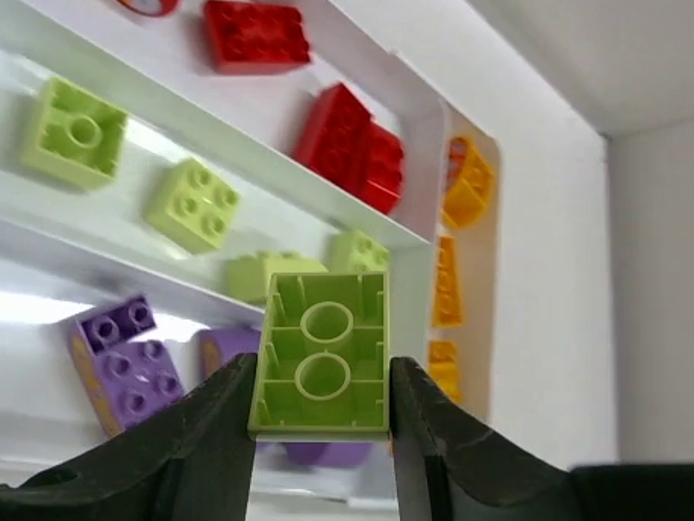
Question: i need the depth for the spot at x=82, y=420
(in cm) Leave out the unit.
Answer: 24.0

Question: From where the camera stands, is the spot at x=384, y=127 or the spot at x=537, y=285 closer?
Answer: spot at x=384, y=127

Question: The spot at x=423, y=499 is how far from the camera, in cm? Leave out the unit.
Answer: 8.4

